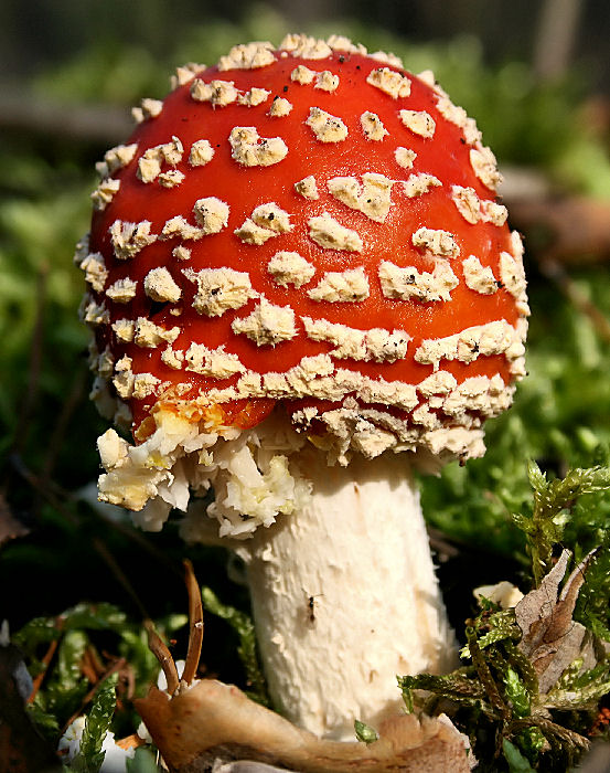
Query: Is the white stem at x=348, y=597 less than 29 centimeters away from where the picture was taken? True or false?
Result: True.
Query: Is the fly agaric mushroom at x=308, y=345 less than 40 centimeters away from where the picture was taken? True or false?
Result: True.
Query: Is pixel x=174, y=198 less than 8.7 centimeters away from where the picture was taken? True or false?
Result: False.
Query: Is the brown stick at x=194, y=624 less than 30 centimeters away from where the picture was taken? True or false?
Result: True.
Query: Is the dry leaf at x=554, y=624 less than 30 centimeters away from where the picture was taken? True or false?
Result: True.
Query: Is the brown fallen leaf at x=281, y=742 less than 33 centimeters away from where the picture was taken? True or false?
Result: True.
